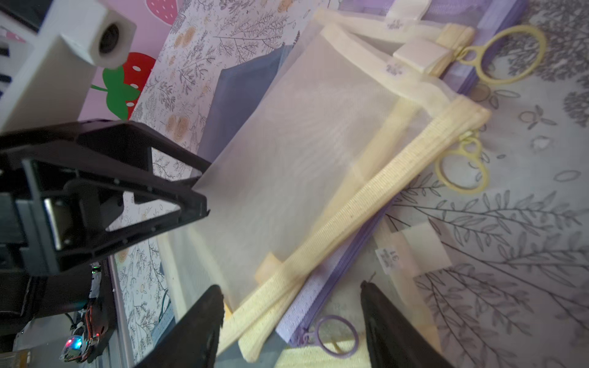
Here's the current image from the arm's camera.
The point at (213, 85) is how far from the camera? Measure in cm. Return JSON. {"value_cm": 28.4}
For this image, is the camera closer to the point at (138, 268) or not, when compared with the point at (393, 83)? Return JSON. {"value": false}
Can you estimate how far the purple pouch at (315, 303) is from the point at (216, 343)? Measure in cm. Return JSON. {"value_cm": 5.7}
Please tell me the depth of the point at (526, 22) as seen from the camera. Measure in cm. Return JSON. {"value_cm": 10.9}
